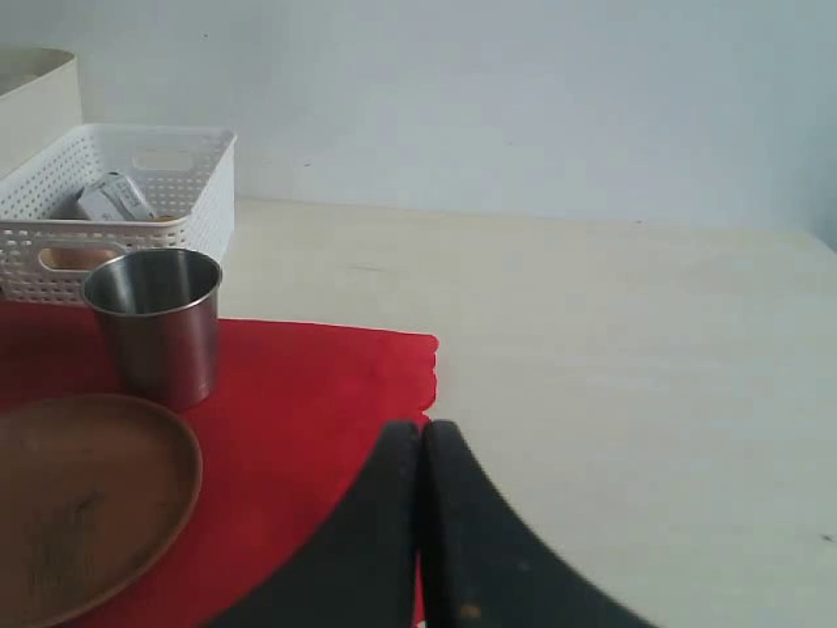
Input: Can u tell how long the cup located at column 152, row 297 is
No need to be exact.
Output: 0.09 m
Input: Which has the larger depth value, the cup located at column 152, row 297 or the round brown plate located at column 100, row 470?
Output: The cup
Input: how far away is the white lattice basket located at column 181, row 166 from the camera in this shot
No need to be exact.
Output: 0.63 m
